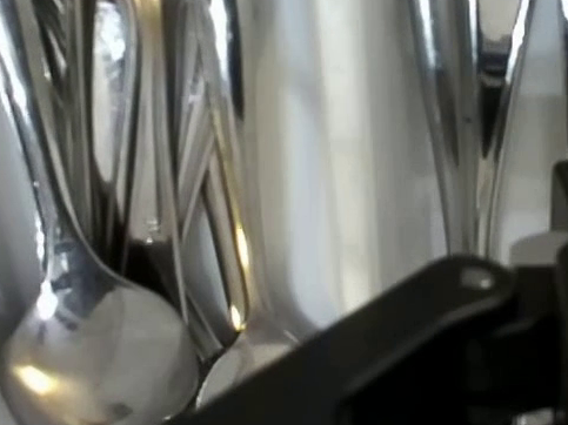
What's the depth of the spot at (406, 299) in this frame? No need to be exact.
approx. 12 centimetres

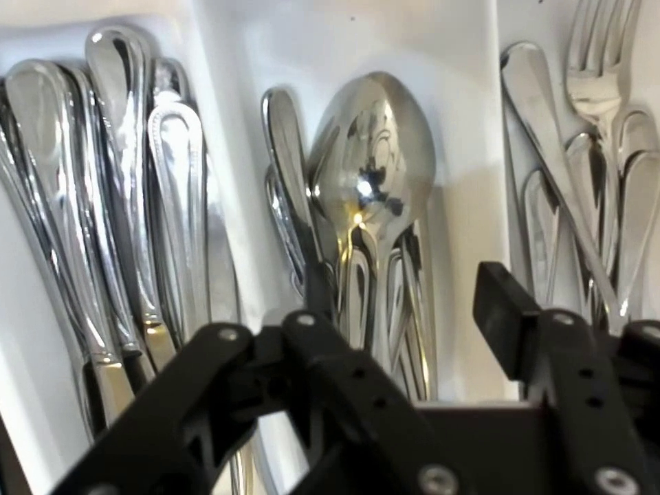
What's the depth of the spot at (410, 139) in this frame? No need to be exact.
approx. 21 centimetres

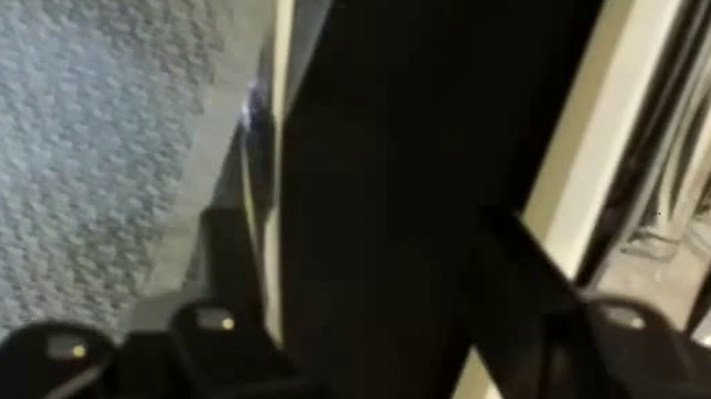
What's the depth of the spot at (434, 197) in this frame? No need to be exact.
approx. 23 centimetres

